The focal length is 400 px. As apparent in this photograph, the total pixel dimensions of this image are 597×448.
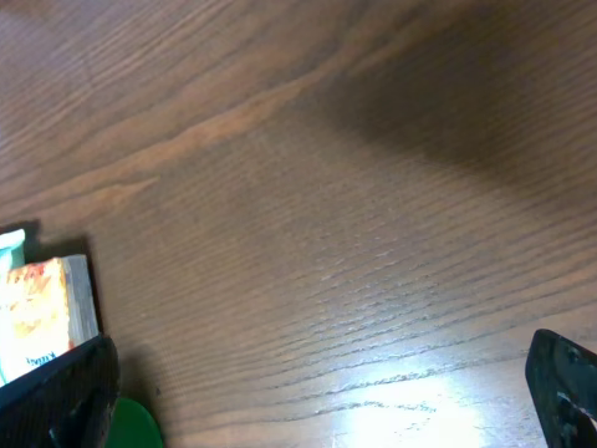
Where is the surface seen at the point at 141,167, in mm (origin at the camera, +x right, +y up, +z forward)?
(-104, 38, 272)

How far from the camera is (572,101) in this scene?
0.178 meters

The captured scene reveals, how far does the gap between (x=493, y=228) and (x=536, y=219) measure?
0.064ft

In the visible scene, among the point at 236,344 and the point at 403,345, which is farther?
the point at 236,344

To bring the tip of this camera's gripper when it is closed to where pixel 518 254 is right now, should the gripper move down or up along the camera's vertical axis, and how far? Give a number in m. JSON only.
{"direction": "up", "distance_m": 0.020}

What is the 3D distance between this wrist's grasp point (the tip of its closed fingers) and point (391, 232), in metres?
0.127

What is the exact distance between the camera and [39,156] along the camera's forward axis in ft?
1.015

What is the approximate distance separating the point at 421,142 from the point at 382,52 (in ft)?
0.173

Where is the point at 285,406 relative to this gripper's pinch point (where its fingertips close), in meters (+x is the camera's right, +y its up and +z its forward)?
(-0.011, -0.071, 0.138)

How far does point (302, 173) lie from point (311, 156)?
11 millimetres

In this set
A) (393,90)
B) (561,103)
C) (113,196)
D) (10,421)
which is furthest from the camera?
(113,196)

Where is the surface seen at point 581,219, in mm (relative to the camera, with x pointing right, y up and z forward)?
(129, 2, 177)

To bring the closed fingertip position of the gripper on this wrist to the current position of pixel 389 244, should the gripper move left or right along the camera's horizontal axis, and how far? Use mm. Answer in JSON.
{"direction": "right", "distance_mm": 44}

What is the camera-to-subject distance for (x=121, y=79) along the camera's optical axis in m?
0.279

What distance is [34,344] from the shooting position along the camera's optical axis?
0.876 feet

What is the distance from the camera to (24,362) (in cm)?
27.3

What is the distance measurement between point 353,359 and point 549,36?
0.610 ft

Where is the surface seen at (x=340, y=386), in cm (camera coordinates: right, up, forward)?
(2.3, -8.9, 22.0)

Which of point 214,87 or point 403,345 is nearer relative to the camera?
point 403,345

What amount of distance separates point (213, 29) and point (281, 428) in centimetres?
24.3

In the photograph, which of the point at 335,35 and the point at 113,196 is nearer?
the point at 335,35

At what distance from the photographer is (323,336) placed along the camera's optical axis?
0.224 m

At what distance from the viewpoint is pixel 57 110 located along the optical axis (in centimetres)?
30.2

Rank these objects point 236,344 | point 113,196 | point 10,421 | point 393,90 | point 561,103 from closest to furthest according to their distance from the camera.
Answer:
point 10,421 → point 561,103 → point 393,90 → point 236,344 → point 113,196

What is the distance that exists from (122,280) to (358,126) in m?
0.187

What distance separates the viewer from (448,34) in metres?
0.198

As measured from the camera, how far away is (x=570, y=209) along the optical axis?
17.8 cm
